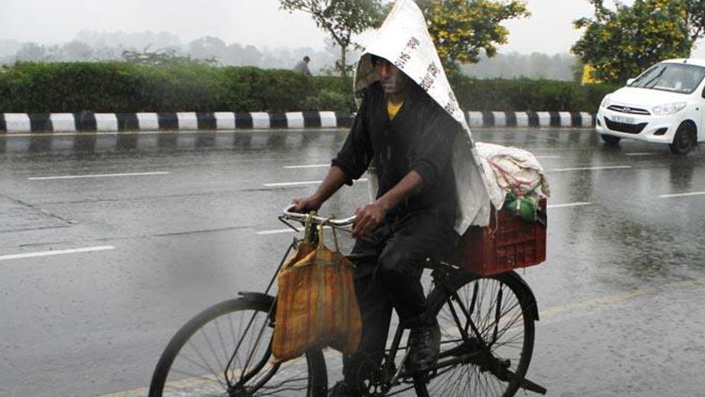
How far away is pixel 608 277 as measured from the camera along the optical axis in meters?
7.28

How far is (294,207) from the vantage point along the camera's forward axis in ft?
12.7

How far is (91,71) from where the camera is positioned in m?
17.0

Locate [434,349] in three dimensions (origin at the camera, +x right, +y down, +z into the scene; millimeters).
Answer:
(340, 622, 4096)

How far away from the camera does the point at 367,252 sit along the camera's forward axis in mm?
3926

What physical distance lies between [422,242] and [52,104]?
13857mm

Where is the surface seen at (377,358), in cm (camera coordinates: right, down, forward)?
(10, 64, 398)

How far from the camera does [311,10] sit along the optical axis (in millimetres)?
22380

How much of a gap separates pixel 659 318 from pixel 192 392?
11.6 feet

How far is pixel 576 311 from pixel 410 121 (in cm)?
292

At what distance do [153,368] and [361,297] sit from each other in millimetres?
1514

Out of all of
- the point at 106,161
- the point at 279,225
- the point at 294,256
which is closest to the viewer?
the point at 294,256

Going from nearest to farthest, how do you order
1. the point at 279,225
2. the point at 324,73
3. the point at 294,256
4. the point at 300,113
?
the point at 294,256, the point at 279,225, the point at 300,113, the point at 324,73

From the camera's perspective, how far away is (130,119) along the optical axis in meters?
16.8

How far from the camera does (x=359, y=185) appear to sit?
11398mm

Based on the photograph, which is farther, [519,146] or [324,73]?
[324,73]

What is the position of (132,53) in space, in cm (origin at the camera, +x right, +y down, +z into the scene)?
(-419, -276, 1899)

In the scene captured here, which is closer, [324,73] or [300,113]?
[300,113]

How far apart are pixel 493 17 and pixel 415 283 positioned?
19.5 metres

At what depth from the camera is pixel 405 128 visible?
386 cm

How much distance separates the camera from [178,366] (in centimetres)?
347

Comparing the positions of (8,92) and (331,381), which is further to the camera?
(8,92)

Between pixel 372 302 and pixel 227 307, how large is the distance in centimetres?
66
